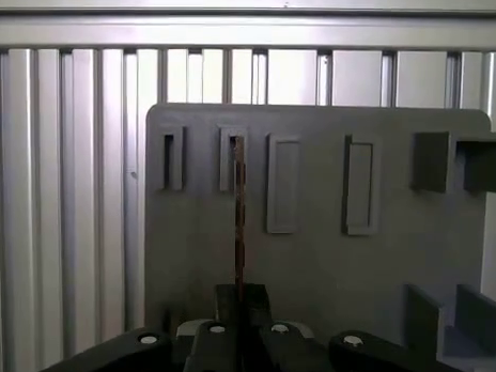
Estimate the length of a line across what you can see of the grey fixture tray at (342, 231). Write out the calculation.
True span ≈ 20.5 cm
Edge pixels: (146, 220), (482, 227)
Span in pixels = √((482 - 146)² + (227 - 220)²) = 336 px
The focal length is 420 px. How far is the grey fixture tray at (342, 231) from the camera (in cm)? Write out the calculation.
Distance = focal length × true span / span in pixels = 420 × 20.5 / 336 = 25.6 cm
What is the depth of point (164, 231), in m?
0.256
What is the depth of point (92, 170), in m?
0.263
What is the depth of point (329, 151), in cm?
25.0
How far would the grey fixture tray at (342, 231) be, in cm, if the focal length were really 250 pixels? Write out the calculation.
Distance = focal length × true span / span in pixels = 250 × 20.5 / 336 = 15.3 cm
